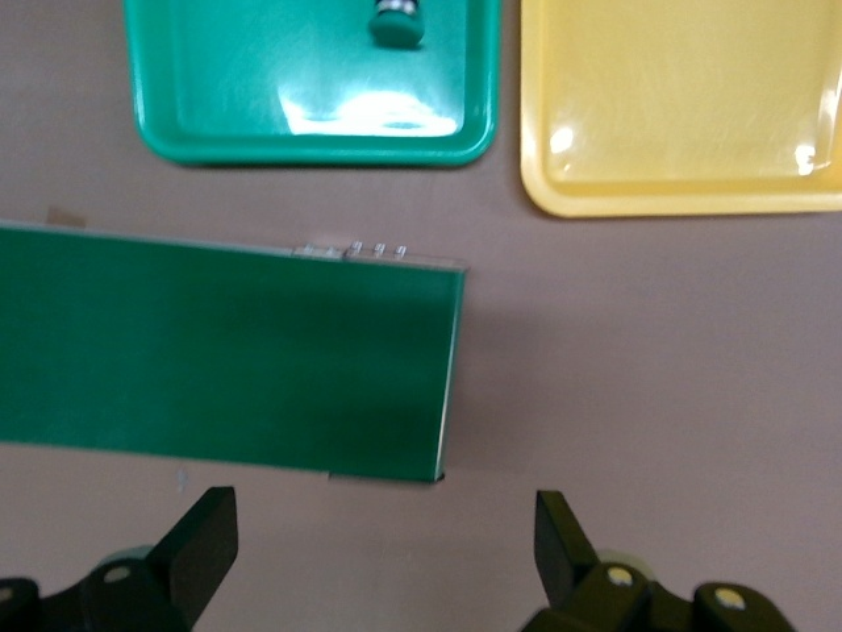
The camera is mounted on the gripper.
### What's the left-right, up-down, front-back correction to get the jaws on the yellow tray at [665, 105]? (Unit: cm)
right 19.1 cm / up 19.1 cm / forward 23.2 cm

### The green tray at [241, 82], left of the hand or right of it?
left

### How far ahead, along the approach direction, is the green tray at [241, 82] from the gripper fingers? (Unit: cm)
approximately 23.3 cm

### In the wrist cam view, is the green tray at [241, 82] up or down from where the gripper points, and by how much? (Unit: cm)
up 20.7 cm

